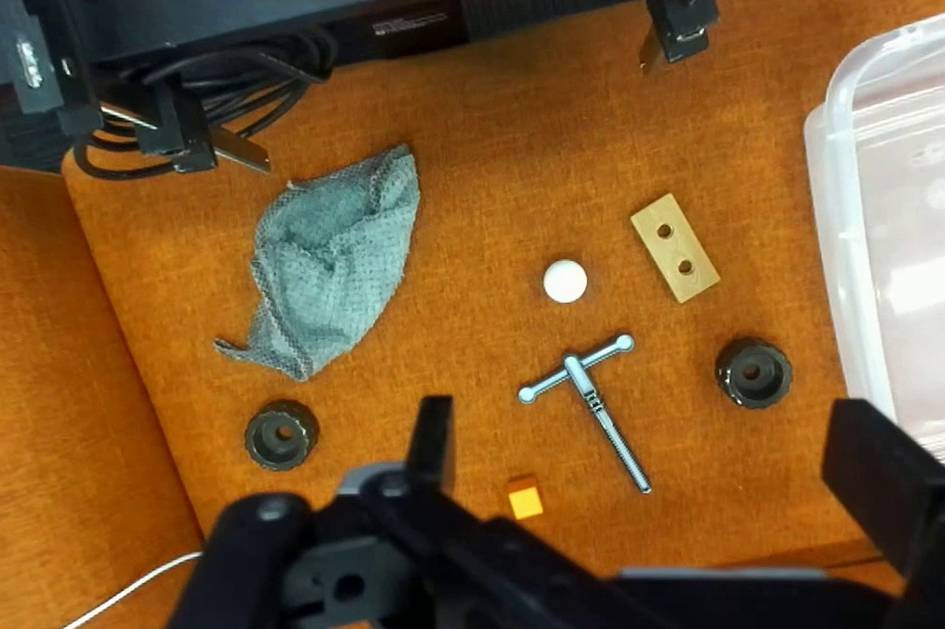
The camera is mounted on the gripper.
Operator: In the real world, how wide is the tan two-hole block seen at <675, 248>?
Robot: It measures about 4.0 cm.
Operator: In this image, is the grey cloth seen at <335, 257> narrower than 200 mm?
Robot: yes
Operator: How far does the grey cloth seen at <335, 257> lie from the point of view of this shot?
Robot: The depth is 56.7 cm.
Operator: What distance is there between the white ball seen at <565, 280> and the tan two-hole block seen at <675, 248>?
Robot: It comes to 9.4 cm.
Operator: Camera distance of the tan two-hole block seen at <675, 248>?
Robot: Depth: 56.2 cm.
